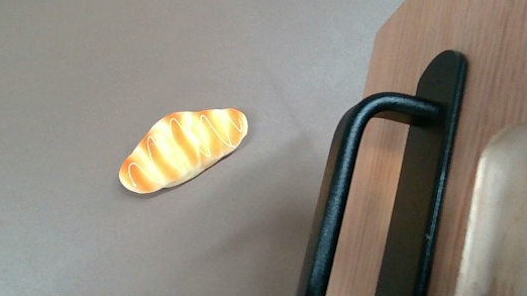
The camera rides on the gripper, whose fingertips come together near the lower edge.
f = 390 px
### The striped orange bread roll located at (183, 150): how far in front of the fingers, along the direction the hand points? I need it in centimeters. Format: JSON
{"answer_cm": 21.1}

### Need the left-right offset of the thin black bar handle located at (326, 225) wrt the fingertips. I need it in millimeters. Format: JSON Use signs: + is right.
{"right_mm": 50}

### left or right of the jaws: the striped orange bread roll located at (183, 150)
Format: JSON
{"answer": "left"}

